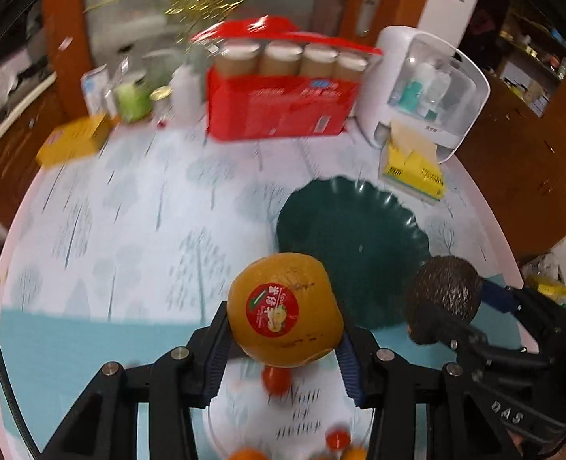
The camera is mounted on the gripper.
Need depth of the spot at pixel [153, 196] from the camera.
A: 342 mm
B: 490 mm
A
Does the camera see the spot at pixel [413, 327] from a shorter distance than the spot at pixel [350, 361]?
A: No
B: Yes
A
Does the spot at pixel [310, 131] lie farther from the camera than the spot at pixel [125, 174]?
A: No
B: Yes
B
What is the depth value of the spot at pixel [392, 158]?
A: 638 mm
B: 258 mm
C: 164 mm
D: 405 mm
D
